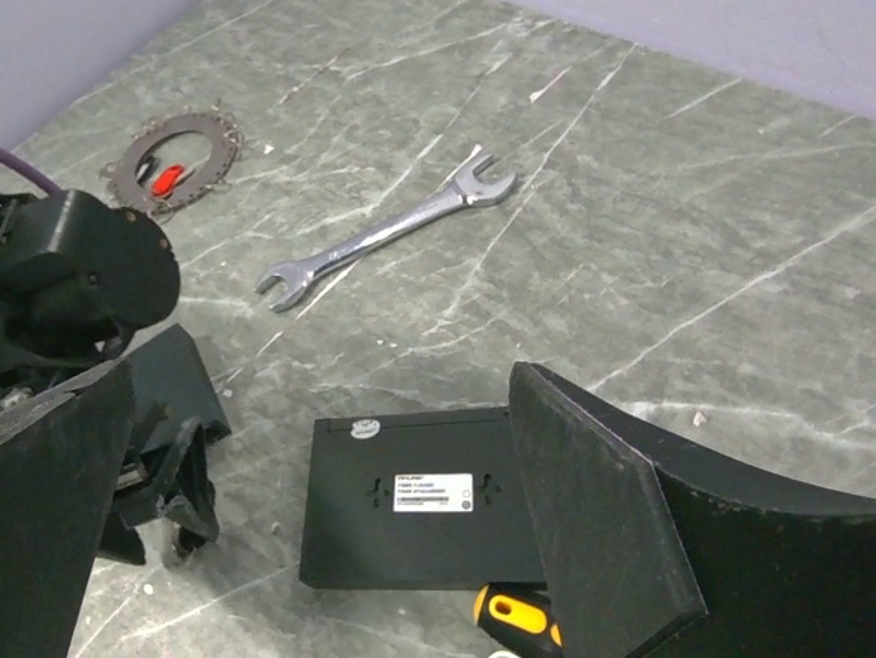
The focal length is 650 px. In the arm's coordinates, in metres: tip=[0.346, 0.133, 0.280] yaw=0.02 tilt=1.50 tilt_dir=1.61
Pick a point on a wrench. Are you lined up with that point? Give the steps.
Wrench: at (464, 192)
Where the gripper would land if it went straight down: (480, 593)
Gap right in the picture ≈ 0.020 m (as if seen from straight overhead; perspective puts the point's pixel left of the landing spot)
Gap up in the picture ≈ 0.295 m
Picture right, in the arm's axes = (cos(yaw), sin(yaw)) = (cos(0.02), sin(0.02)) = (1.000, 0.020)
Picture up, in the arm's axes = (-sin(yaw), cos(yaw)) = (-0.020, 1.000)
Move = gap right × picture right + gap up × picture up = 0.020 × (1.000, 0.020) + 0.295 × (-0.020, 1.000) = (0.014, 0.295) m
Target = tip + move = (0.346, 0.133) + (0.014, 0.295) = (0.360, 0.428) m
Distance to move = √(0.014² + 0.295²) = 0.295 m
Lined up (within 0.02 m)? 0.295 ≥ 0.02, so no
